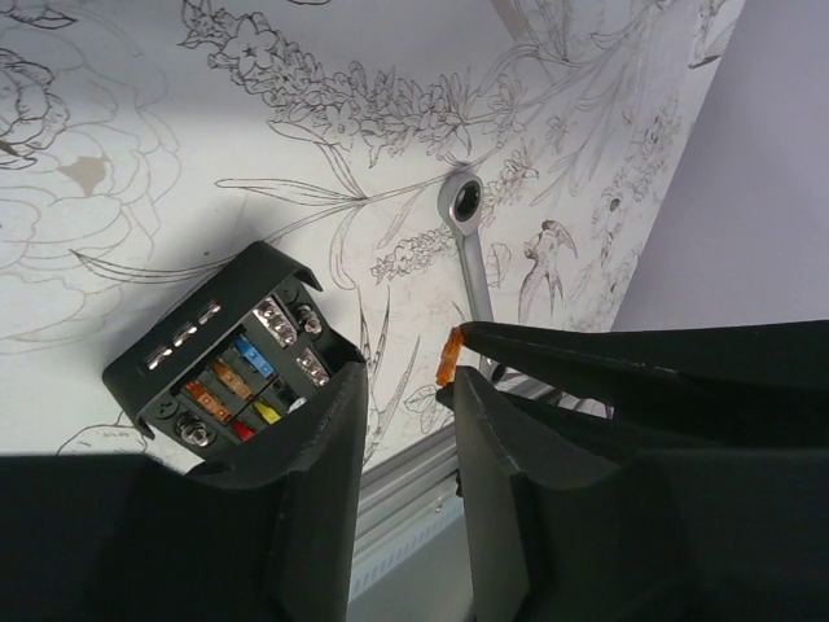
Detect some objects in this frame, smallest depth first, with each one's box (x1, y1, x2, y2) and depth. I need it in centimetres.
1. blue fuse: [234, 337, 276, 378]; 20.5 cm
2. black fuse box: [102, 242, 363, 459]; 20.6 cm
3. silver ratchet wrench: [438, 171, 496, 378]; 31.3 cm

